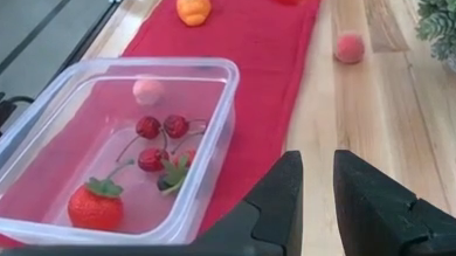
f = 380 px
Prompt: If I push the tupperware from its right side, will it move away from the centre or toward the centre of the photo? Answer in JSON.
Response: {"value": "away from the centre"}

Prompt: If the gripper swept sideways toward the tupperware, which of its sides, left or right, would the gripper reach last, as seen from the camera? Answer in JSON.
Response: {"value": "left"}

